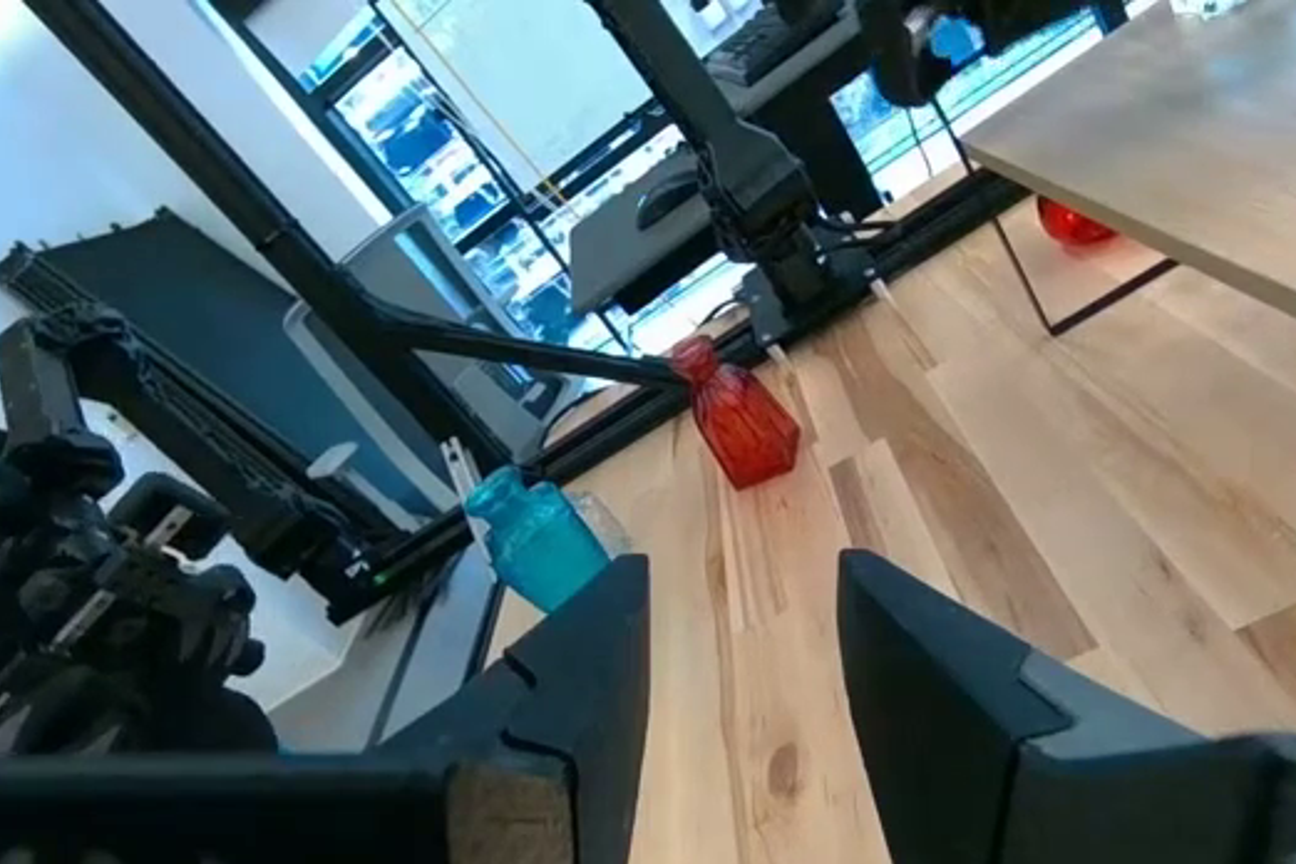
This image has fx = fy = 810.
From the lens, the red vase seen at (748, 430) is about 23.2 inches away.
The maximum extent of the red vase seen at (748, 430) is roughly 4.6 inches.
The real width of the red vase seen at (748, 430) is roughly 2.2 inches.
